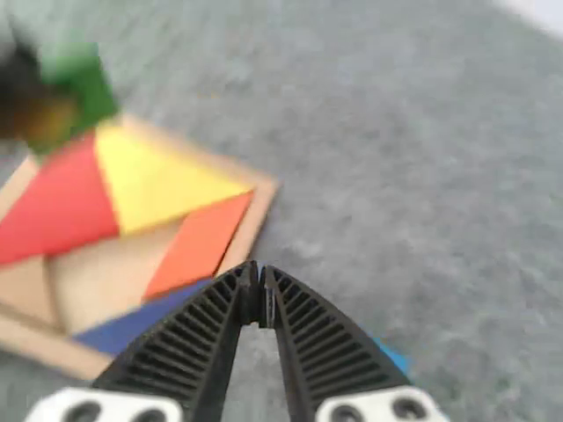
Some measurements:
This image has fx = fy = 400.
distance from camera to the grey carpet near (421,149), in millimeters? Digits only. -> 269
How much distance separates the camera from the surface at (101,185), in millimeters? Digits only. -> 202
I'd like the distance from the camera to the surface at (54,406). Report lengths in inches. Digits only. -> 2.7
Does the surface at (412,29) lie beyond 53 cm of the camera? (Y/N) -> N
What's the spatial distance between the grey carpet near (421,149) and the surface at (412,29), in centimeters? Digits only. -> 11.1
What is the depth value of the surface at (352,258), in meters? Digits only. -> 0.226
